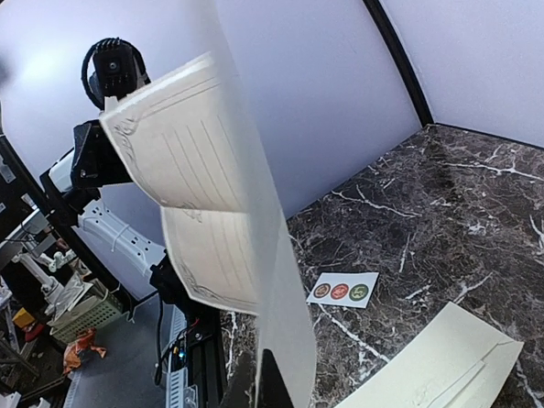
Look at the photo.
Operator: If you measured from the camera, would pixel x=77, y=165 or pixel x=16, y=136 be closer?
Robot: pixel x=77, y=165
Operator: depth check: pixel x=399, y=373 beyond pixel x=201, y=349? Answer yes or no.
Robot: no
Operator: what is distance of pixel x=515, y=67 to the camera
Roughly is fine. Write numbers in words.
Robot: seventeen inches
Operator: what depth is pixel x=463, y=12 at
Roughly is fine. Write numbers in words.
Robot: eighteen inches
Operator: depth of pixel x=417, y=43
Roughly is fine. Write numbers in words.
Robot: twenty-six inches
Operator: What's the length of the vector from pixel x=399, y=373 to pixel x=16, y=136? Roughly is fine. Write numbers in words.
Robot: thirty-seven inches
